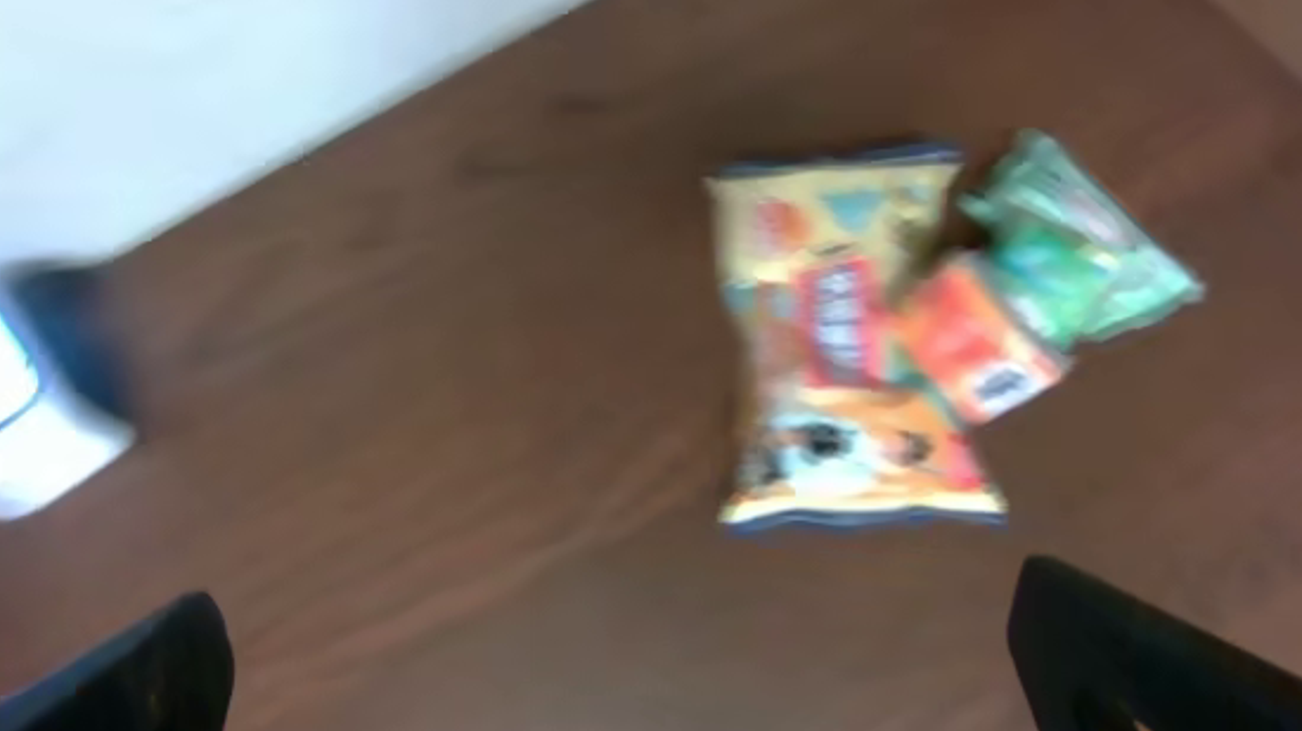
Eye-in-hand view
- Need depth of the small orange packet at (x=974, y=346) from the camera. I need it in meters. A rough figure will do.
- 0.37 m
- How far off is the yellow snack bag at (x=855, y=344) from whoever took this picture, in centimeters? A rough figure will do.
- 42 cm
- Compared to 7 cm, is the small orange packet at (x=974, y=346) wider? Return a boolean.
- false
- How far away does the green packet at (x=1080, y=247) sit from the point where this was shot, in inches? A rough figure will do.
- 16 in
